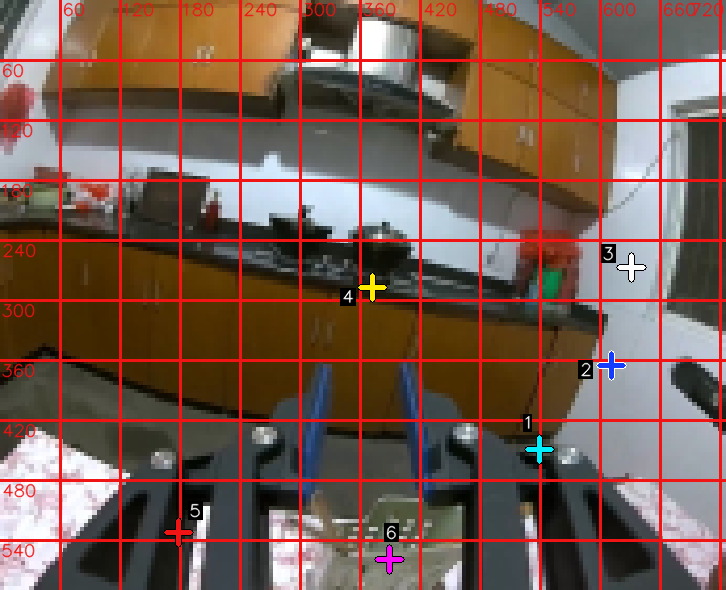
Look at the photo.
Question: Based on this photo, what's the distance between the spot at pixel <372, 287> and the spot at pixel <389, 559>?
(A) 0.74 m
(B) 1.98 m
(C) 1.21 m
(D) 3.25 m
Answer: (C)

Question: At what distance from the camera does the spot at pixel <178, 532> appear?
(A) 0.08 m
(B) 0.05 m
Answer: (B)

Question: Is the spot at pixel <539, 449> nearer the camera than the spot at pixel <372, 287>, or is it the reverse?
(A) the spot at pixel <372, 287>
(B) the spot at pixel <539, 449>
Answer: (A)

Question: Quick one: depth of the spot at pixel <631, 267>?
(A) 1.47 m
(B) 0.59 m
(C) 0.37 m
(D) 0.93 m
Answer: (A)

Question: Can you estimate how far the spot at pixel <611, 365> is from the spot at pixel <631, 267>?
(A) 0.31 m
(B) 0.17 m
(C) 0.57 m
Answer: (C)

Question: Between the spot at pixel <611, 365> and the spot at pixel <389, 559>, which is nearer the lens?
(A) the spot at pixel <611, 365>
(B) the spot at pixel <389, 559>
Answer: (B)

